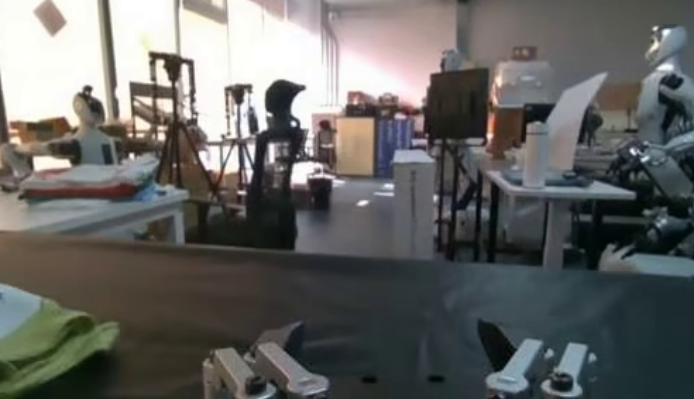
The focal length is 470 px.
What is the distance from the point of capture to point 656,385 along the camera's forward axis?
35.8 cm

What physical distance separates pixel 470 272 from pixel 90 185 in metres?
1.013

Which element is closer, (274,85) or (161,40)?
(274,85)

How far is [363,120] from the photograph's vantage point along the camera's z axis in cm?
719.2

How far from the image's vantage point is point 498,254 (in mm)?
3473

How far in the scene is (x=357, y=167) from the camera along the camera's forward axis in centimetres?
731.7

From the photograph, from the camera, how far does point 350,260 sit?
0.685m

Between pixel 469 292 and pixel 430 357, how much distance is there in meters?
0.170

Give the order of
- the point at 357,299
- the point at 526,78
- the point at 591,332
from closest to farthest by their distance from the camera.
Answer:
the point at 591,332, the point at 357,299, the point at 526,78

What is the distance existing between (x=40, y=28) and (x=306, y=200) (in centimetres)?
293.3

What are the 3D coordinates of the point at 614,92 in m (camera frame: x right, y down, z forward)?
(4.044, -1.620, 6.862)

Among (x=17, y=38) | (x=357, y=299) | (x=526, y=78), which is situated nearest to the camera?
(x=357, y=299)

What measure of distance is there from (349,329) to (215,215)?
1.803 metres

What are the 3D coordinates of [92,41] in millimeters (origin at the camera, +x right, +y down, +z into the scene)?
(-2539, -1573, 4819)

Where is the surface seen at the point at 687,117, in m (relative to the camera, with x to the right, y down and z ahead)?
(1.878, -0.452, 2.468)

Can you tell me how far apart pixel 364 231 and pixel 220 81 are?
4.015 m

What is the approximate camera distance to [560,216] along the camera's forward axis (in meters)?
1.449

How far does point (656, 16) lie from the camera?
6679 millimetres

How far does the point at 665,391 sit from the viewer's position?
1.144 ft

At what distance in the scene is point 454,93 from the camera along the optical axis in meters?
2.273

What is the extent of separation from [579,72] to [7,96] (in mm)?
7145

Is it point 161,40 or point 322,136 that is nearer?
point 161,40

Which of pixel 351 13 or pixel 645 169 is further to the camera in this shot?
pixel 351 13
